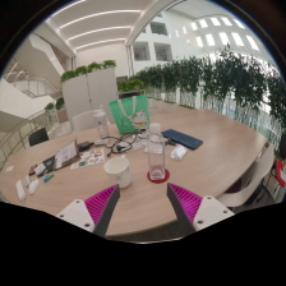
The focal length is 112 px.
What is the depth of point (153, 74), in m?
3.792
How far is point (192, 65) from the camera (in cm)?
219.9
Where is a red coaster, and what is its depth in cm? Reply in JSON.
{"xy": [158, 181], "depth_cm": 40.1}
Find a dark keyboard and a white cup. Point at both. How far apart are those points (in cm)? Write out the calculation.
Dark keyboard: pixel (181, 139), depth: about 64.6 cm
White cup: pixel (118, 171), depth: about 36.8 cm
Difference in the image plane: about 33.9 cm
Depth difference = 64.6 - 36.8 = 27.8 cm
Distance = sqrt(difference in the image plane^2 + depth difference^2) = sqrt(33.9^2 + 27.8^2) = 43.8 cm
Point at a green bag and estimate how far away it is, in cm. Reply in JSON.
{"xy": [129, 115], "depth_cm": 75.9}
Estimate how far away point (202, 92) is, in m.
2.381
